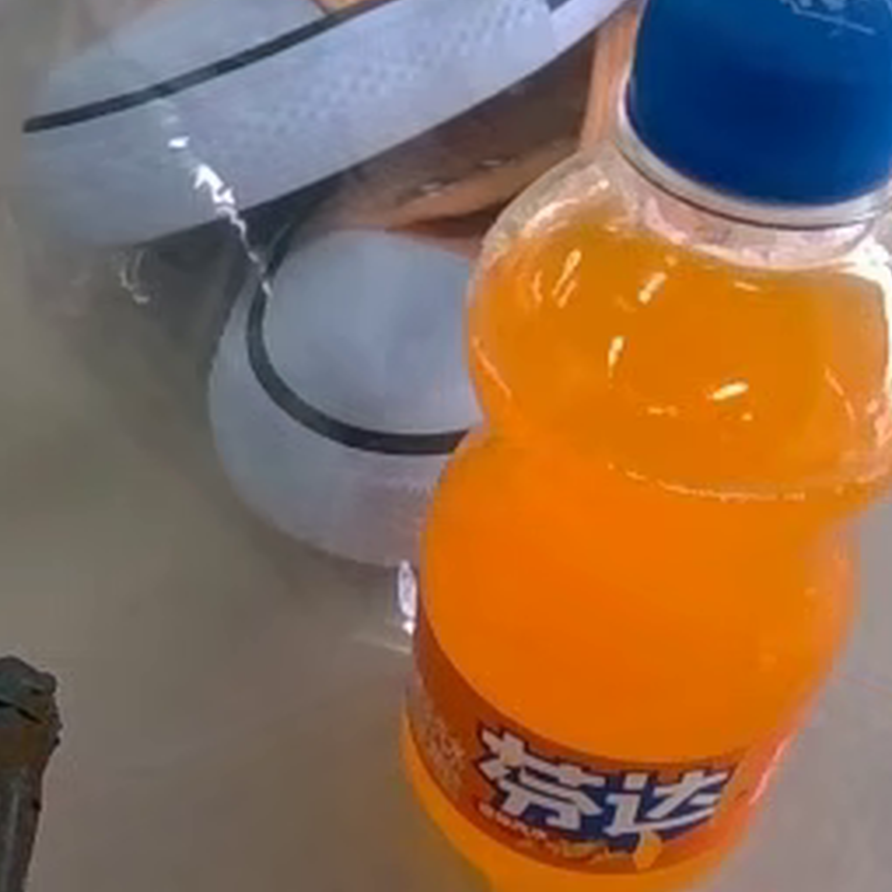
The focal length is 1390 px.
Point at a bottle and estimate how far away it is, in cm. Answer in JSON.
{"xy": [708, 316], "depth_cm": 12.7}
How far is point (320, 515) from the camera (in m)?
0.25
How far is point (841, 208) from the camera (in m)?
0.12
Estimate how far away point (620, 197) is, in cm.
12.9
